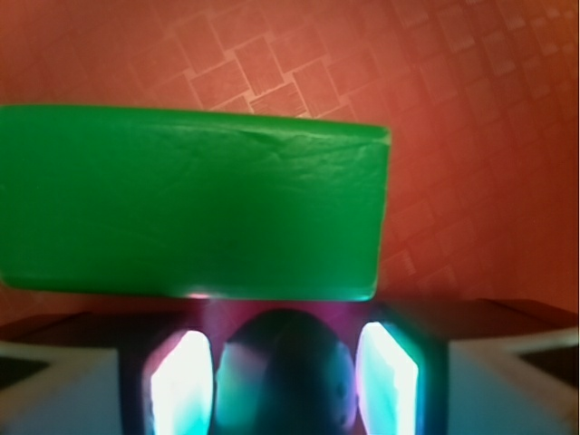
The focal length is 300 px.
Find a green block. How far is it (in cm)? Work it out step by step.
Location: (125, 201)
Edge pixels: (187, 295), (195, 112)
Size in the image = √((195 − 187)² + (295 − 112)²) = 183 px
True size ≈ 2.8 cm
Depth = focal length × true size ÷ size in the image = 300 × 2.8 ÷ 183 = 4.6 cm
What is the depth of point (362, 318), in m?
0.066
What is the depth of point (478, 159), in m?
0.063
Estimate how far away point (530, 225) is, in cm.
6.7
